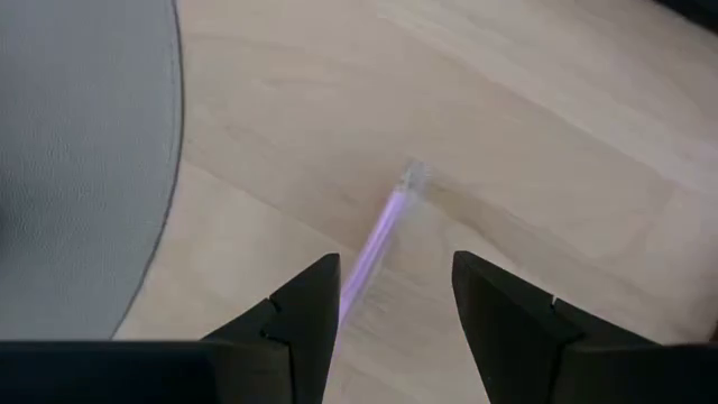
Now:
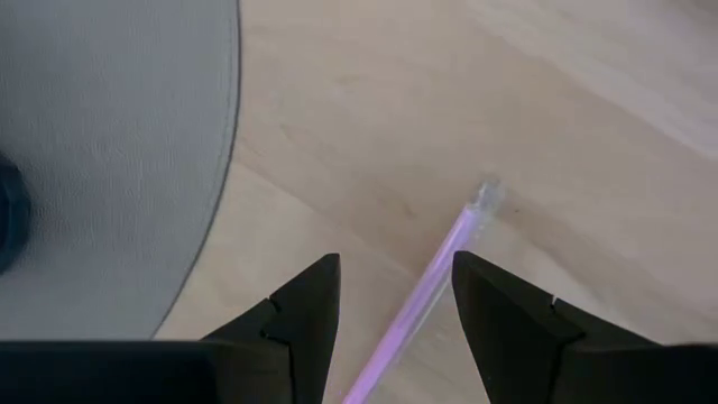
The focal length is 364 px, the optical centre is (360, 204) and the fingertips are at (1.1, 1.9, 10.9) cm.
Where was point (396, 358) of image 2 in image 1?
[343, 326]
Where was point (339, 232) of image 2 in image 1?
[288, 221]
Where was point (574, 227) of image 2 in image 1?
[491, 202]
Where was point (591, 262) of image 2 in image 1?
[509, 231]
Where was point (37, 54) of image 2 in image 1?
out of view
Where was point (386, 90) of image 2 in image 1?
[316, 88]
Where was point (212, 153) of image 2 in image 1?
[161, 155]
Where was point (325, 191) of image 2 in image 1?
[271, 183]
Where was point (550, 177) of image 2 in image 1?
[466, 159]
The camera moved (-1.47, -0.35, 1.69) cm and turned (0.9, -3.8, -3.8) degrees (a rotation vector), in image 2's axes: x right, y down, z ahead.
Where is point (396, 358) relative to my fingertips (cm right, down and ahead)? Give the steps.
Same point in image 1: (343, 326)
Lens distortion: small
Corrected for the turn = (343, 326) rotated by (-0.9, 3.8, 3.8) degrees = (359, 332)
Disparity in x = 359 − 396 = -37 px
Pixels from centre = 359 − 360 = -1 px
Depth = (focal length × move right − pixels from centre × move ahead) ÷ disparity = (364 × (-1.47) − (-1) × 1.69) ÷ (-37) = (-535.08 − (-1.69)) ÷ (-37) = -533.39 ÷ (-37) = 14.4 cm
Right of the camera = (x − centre x) × depth ÷ focal length = (396 − 360) × 14.4 ÷ 364 = 1.4 cm
Down from the camera = (y − centre y) × depth ÷ focal length = (358 − 204) × 14.4 ÷ 364 = 6.1 cm
Offset = (right, down, depth) − fingertips = (1.4, 6.1, 14.4) − (1.1, 1.9, 10.9) = (0.3, 4.2, 3.5) cm
Is that point where the fingertips would close? no
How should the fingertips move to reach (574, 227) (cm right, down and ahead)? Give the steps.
Same point in image 1: (491, 202)
Lens distortion: small
Corrected for the turn = (491, 202) rotated by (-0.9, 3.8, 3.8) degrees = (519, 217)
Disparity in x = 519 − 574 = -55 px
Pixels from centre = 519 − 360 = 159 px
Depth = (focal length × move right − pixels from centre × move ahead) ÷ disparity = (364 × (-1.47) − 159 × 1.69) ÷ (-55) = (-535.08 − 268.71) ÷ (-55) = -803.79 ÷ (-55) = 14.6 cm
Right of the camera = (x − centre x) × depth ÷ focal length = (574 − 360) × 14.6 ÷ 364 = 8.6 cm
Down from the camera = (y − centre y) × depth ÷ focal length = (227 − 204) × 14.6 ÷ 364 = 0.9 cm
Offset = (right, down, depth) − fingertips = (8.6, 0.9, 14.6) − (1.1, 1.9, 10.9) = (7.5, -1.0, 3.7) cm
Is that point where the fingertips would close? no
